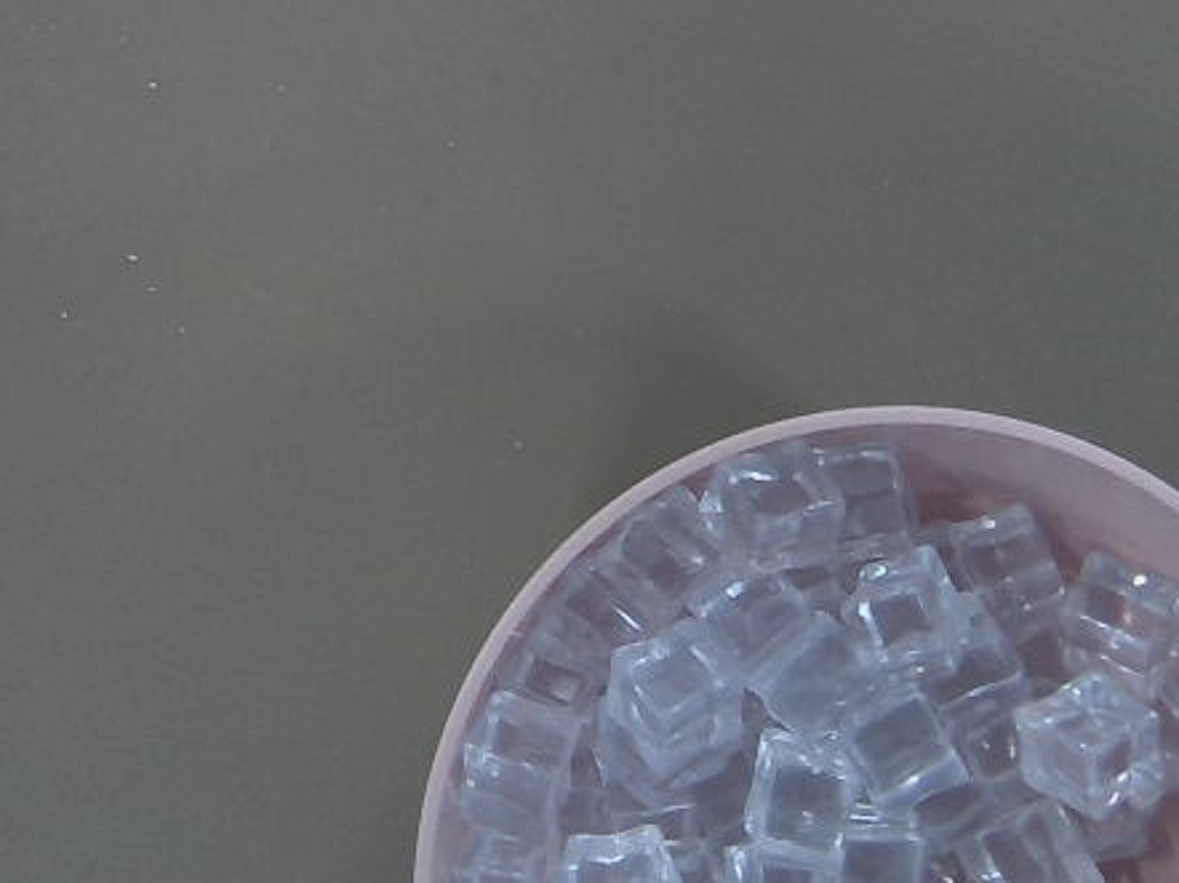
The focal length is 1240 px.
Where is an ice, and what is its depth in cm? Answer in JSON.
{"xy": [1086, 740], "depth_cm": 28.1}
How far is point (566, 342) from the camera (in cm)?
34.9
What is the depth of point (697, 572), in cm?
27.5
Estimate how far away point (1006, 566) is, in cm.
28.6
